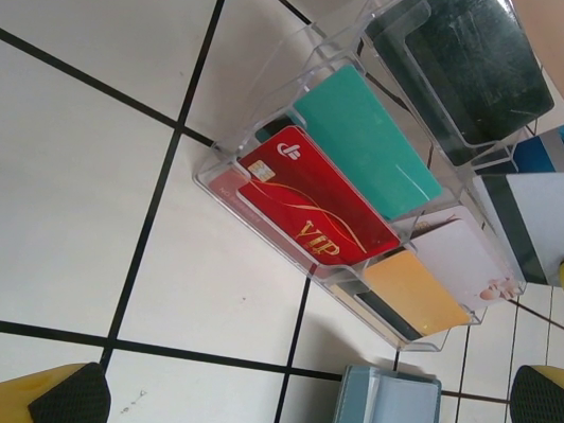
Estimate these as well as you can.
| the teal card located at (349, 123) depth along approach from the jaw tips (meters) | 0.118 |
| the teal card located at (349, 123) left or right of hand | right |
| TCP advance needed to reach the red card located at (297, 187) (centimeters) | 11.6 |
